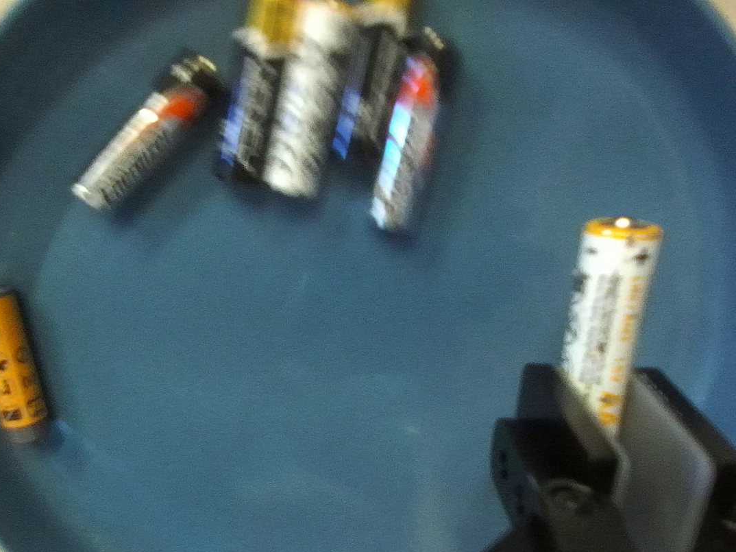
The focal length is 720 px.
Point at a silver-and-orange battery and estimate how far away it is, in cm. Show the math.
Position in the image: (139, 145)
Endpoints: (92, 207), (210, 62)
Apparent span = √((210 − 92)² + (207 − 62)²) = 187 px
True span ≈ 5.0 cm
Distance from the camera = focal length × true span / apparent span = 720 × 5.0 / 187 = 19.3 cm
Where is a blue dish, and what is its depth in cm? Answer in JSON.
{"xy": [246, 412], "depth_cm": 23.8}
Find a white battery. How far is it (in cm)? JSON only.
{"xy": [610, 309], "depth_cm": 13.5}
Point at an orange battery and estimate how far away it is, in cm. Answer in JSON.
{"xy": [5, 365], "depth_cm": 21.9}
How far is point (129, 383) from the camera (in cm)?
23.5
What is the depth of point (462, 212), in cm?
21.1
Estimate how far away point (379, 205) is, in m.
0.204
